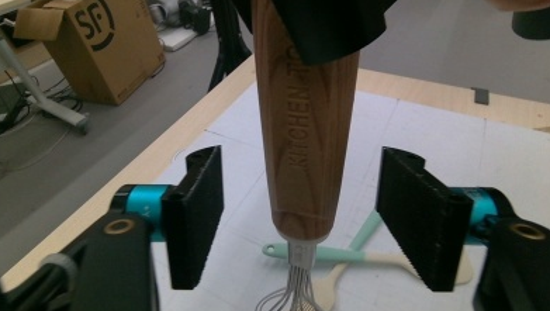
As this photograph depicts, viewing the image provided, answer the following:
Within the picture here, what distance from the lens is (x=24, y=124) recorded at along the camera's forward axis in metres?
1.626

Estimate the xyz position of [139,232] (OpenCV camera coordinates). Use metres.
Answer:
(-0.029, 0.017, 0.065)

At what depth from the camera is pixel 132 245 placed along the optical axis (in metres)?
0.061

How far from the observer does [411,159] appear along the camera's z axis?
96 mm

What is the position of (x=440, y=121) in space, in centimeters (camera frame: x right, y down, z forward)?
(24.9, -5.1, 45.9)

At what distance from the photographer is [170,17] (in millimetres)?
2177

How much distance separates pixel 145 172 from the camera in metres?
0.442

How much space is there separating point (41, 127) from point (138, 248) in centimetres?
196.2

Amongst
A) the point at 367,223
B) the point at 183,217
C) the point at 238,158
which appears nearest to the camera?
the point at 183,217

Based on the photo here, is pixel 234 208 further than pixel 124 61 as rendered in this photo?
No

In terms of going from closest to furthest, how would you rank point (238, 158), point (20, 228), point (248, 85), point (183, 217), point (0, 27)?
point (183, 217), point (238, 158), point (248, 85), point (20, 228), point (0, 27)

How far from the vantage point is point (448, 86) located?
545mm

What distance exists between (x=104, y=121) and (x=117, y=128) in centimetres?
11.0

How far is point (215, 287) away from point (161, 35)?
88.03 inches

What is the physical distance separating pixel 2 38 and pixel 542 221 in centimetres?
200.1

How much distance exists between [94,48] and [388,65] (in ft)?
5.010

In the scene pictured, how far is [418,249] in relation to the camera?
84 millimetres

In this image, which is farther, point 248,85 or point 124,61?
point 124,61

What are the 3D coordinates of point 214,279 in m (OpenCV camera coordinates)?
(-0.063, 0.129, 0.318)

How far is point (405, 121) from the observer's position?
0.465 metres

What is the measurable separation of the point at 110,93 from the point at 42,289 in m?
1.801

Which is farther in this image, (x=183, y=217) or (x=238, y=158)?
(x=238, y=158)

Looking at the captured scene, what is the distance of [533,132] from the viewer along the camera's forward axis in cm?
42.9
